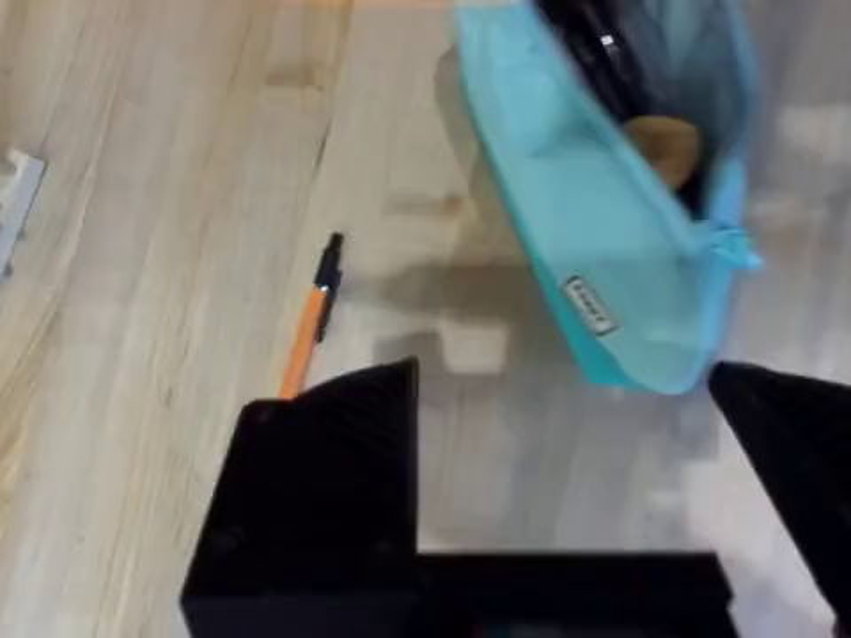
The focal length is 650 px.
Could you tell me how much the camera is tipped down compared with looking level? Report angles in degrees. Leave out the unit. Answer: 82
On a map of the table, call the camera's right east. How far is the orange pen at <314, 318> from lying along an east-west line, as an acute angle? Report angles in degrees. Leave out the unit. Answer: 73
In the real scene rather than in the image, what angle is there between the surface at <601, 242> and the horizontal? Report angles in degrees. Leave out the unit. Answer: 50
